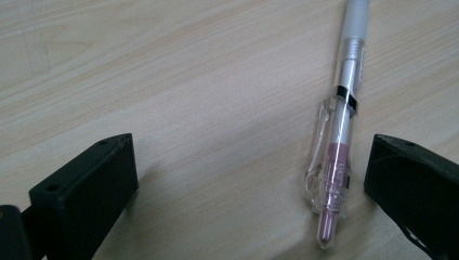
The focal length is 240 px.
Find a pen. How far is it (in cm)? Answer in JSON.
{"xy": [337, 157], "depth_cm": 10.0}
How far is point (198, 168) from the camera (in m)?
0.104
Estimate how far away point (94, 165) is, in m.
0.064
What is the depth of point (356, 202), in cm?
9.9
